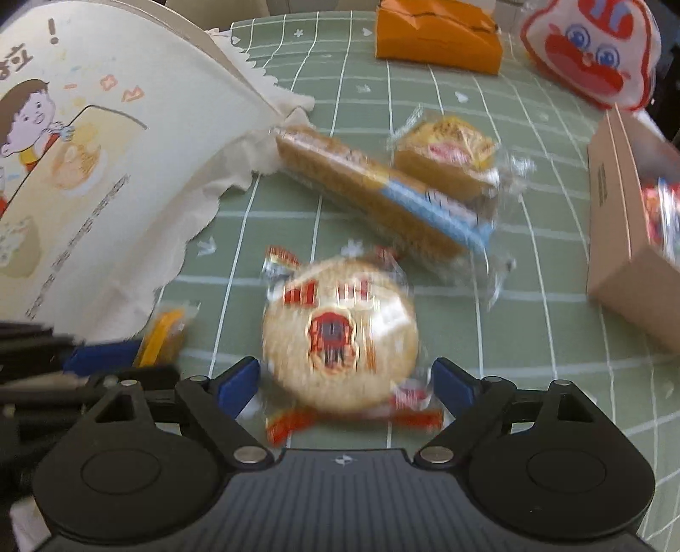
<question>How far would I have to move to get from the long biscuit pack at (x=374, y=195) to the round rice cracker at (x=340, y=335) in a straight line? In meters, please.</question>
<answer>0.089 m</answer>
<question>How much farther from the camera is the spot at (x=433, y=289) than the round rice cracker at (x=340, y=335)? In meters, please.</question>
<answer>0.058 m</answer>
<question>If you stretched a string from the spot at (x=358, y=130) straight to the little cake at (x=451, y=157), how long would it be? In meters, please.</question>
<answer>0.097 m</answer>
<question>Is the spot at (x=255, y=153) nearer to the camera than the long biscuit pack at (x=374, y=195), or the other way round?</question>
<answer>the long biscuit pack at (x=374, y=195)</answer>
<question>Guess how far the spot at (x=587, y=384) is from the lens. In meters, please.</question>
<answer>0.147 m</answer>
<question>Please determine how far apart the spot at (x=587, y=384) and the spot at (x=157, y=333) are. In meters, please.</question>
<answer>0.256 m</answer>
<question>Compare the depth of the spot at (x=157, y=333) and the little cake at (x=451, y=157); which is closer to the camera?</question>
<answer>the spot at (x=157, y=333)</answer>
<question>I'd like to know the distance between the spot at (x=486, y=275) and the spot at (x=433, y=289). In meters, please.</question>
<answer>0.037 m</answer>
